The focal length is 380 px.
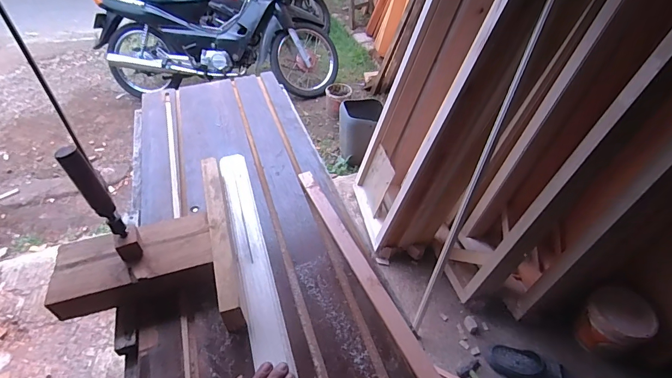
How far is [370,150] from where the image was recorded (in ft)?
5.78

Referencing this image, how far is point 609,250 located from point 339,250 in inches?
38.37

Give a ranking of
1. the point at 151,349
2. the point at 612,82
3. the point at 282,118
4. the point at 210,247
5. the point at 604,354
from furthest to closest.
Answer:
the point at 604,354 > the point at 612,82 > the point at 282,118 > the point at 210,247 > the point at 151,349

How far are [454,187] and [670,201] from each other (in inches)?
23.80

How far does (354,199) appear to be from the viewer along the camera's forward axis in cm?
188.6

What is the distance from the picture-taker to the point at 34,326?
1.44 metres

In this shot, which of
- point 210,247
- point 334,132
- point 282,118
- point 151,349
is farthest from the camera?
point 334,132

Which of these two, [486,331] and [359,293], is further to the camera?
[486,331]

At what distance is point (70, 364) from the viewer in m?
1.33

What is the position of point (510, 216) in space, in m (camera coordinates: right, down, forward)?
(0.685, 0.106, 1.482)

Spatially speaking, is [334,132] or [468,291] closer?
[468,291]

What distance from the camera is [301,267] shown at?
66.0cm

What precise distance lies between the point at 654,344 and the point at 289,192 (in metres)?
1.29

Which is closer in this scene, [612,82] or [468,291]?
[612,82]

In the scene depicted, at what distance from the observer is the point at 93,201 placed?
0.56m

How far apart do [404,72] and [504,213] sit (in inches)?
27.08

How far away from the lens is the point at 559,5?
957mm

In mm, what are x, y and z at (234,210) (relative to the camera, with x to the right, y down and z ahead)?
(-201, 42, 748)

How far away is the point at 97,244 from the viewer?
0.63 meters

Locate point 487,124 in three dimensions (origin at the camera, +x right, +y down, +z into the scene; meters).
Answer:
(0.484, -0.207, 1.205)

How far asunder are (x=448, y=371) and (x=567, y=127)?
923 mm

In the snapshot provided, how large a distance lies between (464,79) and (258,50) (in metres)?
1.94

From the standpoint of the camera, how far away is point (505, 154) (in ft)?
4.63
